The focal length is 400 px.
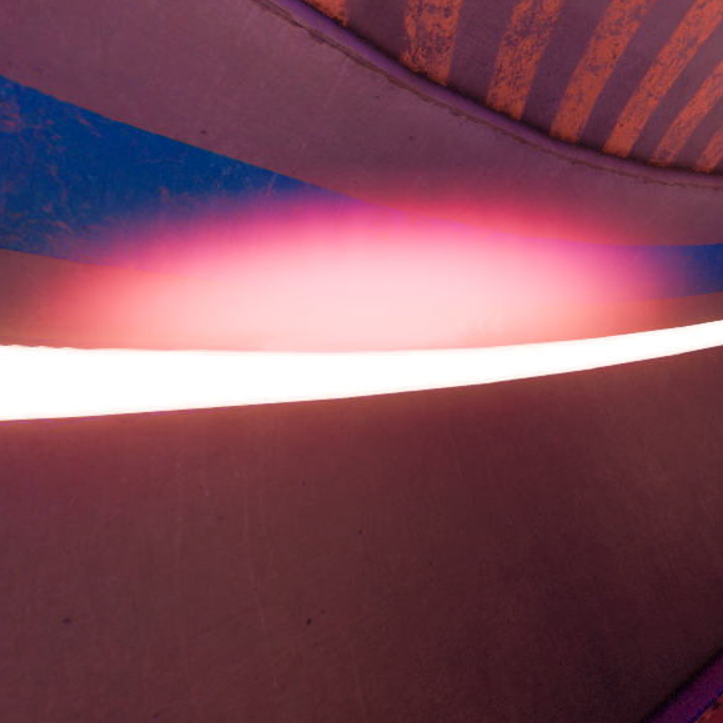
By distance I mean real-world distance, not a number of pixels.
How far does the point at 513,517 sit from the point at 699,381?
28.6ft

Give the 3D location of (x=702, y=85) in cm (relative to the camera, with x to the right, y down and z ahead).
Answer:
(663, -540, 784)

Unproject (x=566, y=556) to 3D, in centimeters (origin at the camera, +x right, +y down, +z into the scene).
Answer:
(393, 374, 804)

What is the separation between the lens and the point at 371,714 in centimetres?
507

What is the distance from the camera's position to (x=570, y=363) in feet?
36.0

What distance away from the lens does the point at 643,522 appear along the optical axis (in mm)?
9356

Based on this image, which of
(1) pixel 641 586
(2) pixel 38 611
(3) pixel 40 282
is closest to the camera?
(2) pixel 38 611

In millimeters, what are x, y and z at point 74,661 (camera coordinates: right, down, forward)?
(-2598, 2694, 3617)

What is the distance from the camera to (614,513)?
9.06 meters

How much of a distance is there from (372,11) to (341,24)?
0.43m

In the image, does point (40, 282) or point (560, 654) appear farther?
point (560, 654)

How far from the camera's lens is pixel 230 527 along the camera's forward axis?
15.9 feet

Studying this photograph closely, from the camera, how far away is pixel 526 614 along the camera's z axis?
700cm

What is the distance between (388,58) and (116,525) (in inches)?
258

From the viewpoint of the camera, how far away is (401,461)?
6.83 m

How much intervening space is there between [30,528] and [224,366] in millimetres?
2809

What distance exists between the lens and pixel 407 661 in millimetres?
5620

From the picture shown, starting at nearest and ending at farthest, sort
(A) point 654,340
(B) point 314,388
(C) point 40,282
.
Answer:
(C) point 40,282 → (B) point 314,388 → (A) point 654,340

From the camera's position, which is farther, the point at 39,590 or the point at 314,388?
the point at 314,388

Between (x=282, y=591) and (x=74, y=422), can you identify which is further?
(x=282, y=591)

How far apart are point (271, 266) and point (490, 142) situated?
13.5 feet

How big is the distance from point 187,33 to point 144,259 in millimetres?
2380

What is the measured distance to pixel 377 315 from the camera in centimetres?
707
